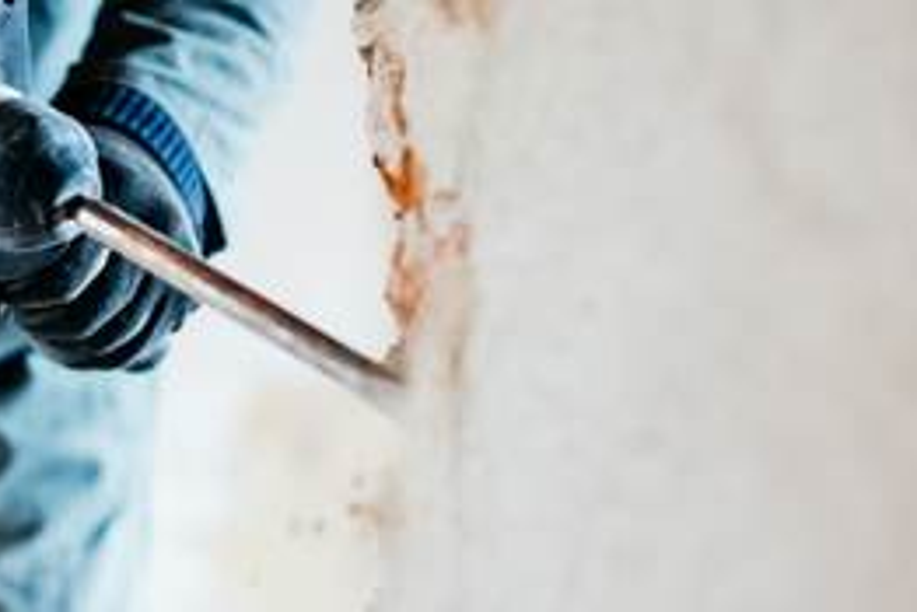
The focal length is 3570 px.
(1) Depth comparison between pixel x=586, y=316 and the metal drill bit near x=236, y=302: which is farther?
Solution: The metal drill bit near x=236, y=302.
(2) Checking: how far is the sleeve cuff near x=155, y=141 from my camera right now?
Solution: 149.3 cm.
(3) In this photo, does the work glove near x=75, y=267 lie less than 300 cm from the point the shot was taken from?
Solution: Yep.
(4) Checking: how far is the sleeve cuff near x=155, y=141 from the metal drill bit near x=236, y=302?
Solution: 16.5 cm.
